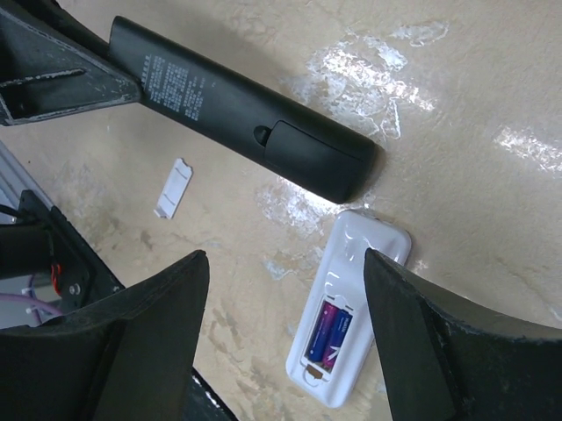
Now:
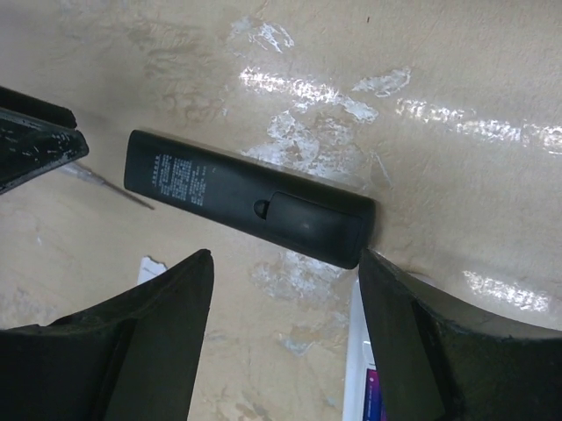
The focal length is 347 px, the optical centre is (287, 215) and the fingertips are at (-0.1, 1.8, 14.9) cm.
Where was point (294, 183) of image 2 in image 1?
[302, 115]
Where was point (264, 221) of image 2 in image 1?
[263, 148]
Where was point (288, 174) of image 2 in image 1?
[304, 107]
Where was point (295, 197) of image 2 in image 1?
[298, 129]
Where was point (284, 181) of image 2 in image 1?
[291, 111]
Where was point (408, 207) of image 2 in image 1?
[410, 160]
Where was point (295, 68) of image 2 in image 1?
[345, 7]
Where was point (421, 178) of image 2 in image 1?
[430, 133]
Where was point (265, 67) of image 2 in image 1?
[319, 3]
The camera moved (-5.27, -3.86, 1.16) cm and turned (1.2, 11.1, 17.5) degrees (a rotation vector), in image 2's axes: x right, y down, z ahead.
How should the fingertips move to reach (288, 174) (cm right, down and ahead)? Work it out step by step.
In image 1: (304, 107)
Lens distortion: small
With the camera's turn undone = (304, 107) rotated by (-1.2, -11.1, -17.5) degrees = (205, 123)
Disparity in x = 205 − 288 = -83 px
Pixels from centre = 205 − 287 = -82 px
Depth = (focal length × move right − pixels from centre × move ahead) / disparity = (347 × (-5.27) − (-82) × 1.16) / (-83) = (-1828.69 − (-95.12)) / (-83) = -1733.57 / (-83) = 20.9 cm
Right of the camera = (x − centre x) × depth / focal length = (288 − 287) × 20.9 / 347 = 0.1 cm
Down from the camera = (y − centre y) × depth / focal length = (174 − 215) × 20.9 / 347 = -2.5 cm
From the fingertips = (right, down, depth) − fingertips = (0.1, -2.5, 20.9) − (-0.1, 1.8, 14.9) = (0.2, -4.3, 6.0) cm
Would the fingertips close on that exact spot? no
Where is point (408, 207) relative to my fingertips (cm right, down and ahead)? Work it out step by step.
In image 1: (410, 160)
Lens distortion: small
With the camera's turn undone = (410, 160) rotated by (-1.2, -11.1, -17.5) degrees = (319, 147)
Disparity in x = 319 − 408 = -89 px
Pixels from centre = 319 − 287 = 32 px
Depth = (focal length × move right − pixels from centre × move ahead) / disparity = (347 × (-5.27) − 32 × 1.16) / (-89) = (-1828.69 − 37.12) / (-89) = -1865.81 / (-89) = 21.0 cm
Right of the camera = (x − centre x) × depth / focal length = (408 − 287) × 21.0 / 347 = 7.3 cm
Down from the camera = (y − centre y) × depth / focal length = (207 − 215) × 21.0 / 347 = -0.5 cm
From the fingertips = (right, down, depth) − fingertips = (7.3, -0.5, 21.0) − (-0.1, 1.8, 14.9) = (7.4, -2.3, 6.1) cm
Would the fingertips close on that exact spot? no
